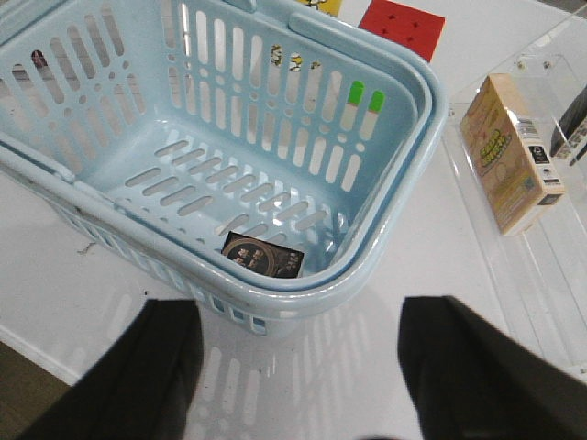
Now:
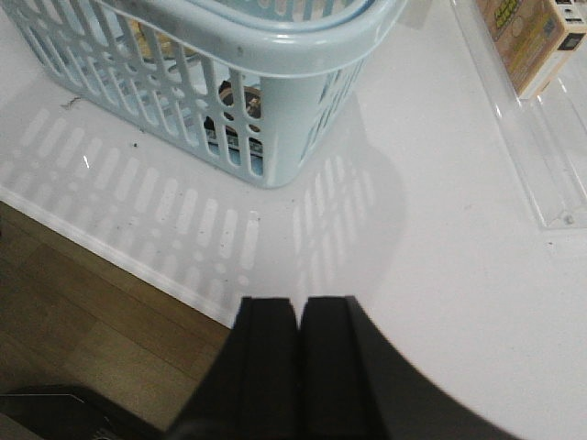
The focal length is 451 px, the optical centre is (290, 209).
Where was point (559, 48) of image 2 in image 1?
[539, 203]
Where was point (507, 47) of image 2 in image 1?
[492, 186]
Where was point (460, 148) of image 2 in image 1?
[450, 289]
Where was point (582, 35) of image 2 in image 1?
[559, 195]
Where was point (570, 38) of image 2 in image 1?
[547, 197]
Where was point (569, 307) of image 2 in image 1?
out of view
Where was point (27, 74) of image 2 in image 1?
[45, 217]
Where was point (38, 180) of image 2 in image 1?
[54, 331]
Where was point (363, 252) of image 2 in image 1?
[359, 404]
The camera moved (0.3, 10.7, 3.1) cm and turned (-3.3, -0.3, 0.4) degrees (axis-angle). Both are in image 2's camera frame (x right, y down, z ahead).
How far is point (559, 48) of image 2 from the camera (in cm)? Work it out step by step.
In image 1: (539, 203)
Lens distortion: small
Without the rotation = (539, 203) rotated by (3.3, 0.3, -0.4) degrees = (543, 175)
Shift in y = 175 − 48 = 127 px
Pixels from centre = 175 − 209 = -34 px
Depth = (focal length × move down − pixels from centre × move ahead) / shift = (451 × 10.7 − (-34) × 3.1) / 127 = (4825.7 − (-105.4)) / 127 = 4931.1 / 127 = 38.8 cm
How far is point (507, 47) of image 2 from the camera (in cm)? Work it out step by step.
In image 1: (492, 186)
Lens distortion: small
Without the rotation = (492, 186) rotated by (3.3, 0.3, -0.4) degrees = (496, 158)
Shift in y = 158 − 47 = 111 px
Pixels from centre = 158 − 209 = -51 px
Depth = (focal length × move down − pixels from centre × move ahead) / shift = (451 × 10.7 − (-51) × 3.1) / 111 = (4825.7 − (-158.1)) / 111 = 4983.8 / 111 = 44.9 cm
